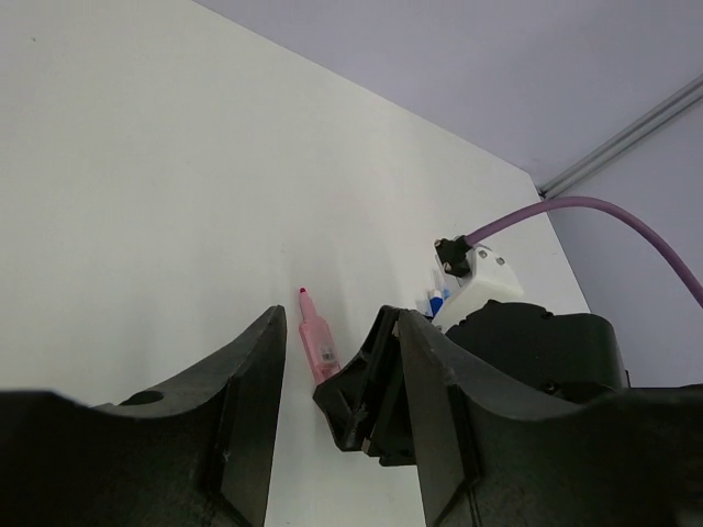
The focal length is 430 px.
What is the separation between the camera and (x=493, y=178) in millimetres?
792

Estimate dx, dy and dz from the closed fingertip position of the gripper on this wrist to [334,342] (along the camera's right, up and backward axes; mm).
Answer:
(-15, -49, -245)

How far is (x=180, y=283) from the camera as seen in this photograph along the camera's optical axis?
335 mm

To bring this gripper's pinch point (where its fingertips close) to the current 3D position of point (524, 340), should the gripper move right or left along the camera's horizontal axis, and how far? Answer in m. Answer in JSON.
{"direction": "right", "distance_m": 0.069}

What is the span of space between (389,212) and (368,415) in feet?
1.039

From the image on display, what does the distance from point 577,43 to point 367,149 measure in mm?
378

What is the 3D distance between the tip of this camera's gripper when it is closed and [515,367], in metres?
0.066

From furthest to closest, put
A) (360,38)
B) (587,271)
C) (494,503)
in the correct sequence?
(587,271), (360,38), (494,503)

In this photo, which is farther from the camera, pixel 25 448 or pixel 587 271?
pixel 587 271

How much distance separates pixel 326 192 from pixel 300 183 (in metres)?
0.035

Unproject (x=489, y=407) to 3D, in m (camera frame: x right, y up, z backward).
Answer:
(0.022, -0.022, -0.068)

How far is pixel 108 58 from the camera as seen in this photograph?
40.6cm

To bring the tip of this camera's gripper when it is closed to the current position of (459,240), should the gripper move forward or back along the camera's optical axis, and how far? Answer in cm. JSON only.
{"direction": "forward", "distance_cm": 12.6}

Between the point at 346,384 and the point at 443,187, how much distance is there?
0.431 meters

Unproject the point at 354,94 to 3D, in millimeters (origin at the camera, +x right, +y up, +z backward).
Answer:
(2, 261, -645)

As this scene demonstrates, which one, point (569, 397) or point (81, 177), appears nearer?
point (569, 397)

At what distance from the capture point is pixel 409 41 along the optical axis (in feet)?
2.018

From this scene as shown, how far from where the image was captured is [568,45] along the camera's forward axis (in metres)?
0.653

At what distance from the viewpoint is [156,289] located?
0.321 m

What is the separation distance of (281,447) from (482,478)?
28.1 cm

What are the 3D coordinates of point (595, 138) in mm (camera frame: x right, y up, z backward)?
(484, 257, -845)

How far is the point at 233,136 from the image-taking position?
1.483ft

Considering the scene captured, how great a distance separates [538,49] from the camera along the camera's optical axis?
65.5cm

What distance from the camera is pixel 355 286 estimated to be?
0.446m

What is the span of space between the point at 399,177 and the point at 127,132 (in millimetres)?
348

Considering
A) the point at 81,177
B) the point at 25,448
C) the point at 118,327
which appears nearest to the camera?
the point at 25,448

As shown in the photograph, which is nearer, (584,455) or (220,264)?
(584,455)
